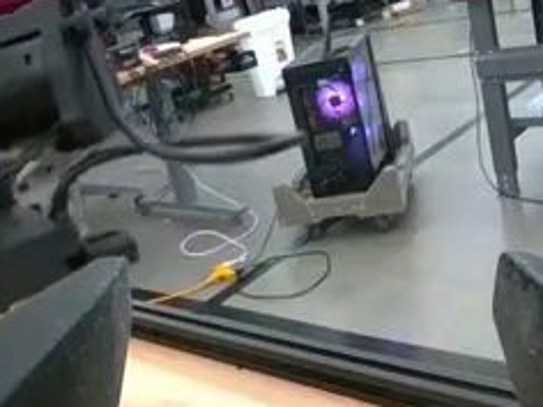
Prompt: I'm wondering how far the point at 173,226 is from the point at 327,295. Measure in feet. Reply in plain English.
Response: A straight line from the point at 327,295 to the point at 173,226 would be 3 feet long.

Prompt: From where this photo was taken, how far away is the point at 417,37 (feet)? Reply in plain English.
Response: In this image, the depth of the point at 417,37 is roughly 16 feet.

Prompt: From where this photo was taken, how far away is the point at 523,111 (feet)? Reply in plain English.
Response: The camera is separated from the point at 523,111 by 9 feet.

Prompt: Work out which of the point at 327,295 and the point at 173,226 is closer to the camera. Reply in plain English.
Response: From the camera's viewpoint, the closer of the point at 327,295 and the point at 173,226 is the point at 327,295.

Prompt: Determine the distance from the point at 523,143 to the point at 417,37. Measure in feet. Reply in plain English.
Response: Going straight from the point at 523,143 to the point at 417,37 covers 6 feet.

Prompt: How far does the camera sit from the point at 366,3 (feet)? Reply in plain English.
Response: In camera coordinates, the point at 366,3 has a depth of 16 feet.

